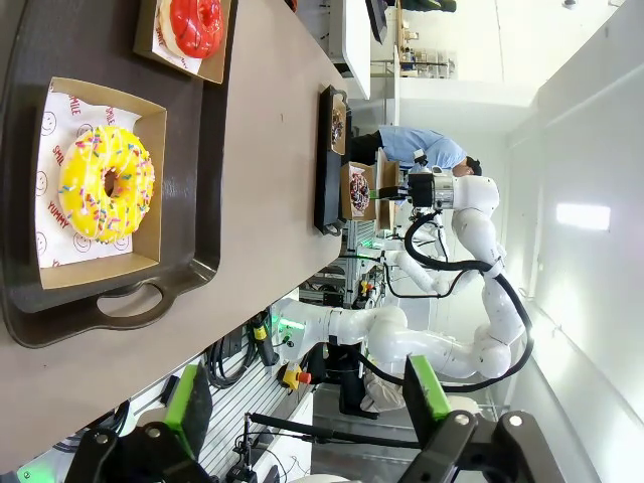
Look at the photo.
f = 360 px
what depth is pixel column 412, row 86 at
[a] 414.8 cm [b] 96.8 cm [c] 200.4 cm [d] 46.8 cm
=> a
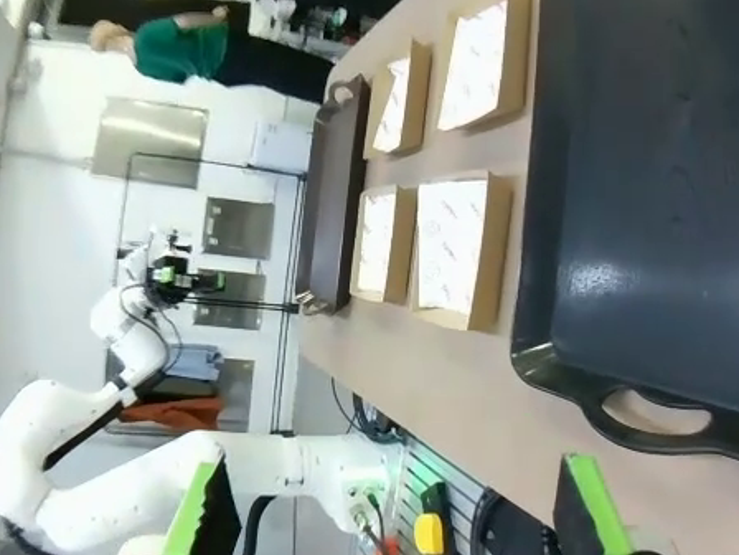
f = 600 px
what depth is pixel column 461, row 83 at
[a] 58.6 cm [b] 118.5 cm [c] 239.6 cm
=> a
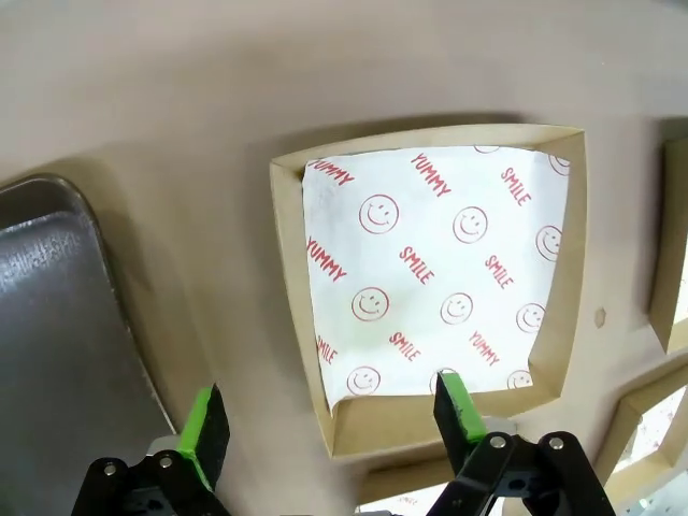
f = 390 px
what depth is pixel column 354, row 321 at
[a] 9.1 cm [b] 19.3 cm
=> b
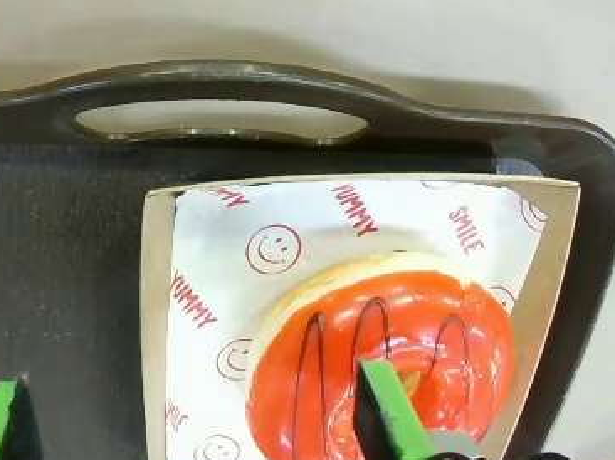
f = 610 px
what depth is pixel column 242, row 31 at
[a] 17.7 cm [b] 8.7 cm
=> a
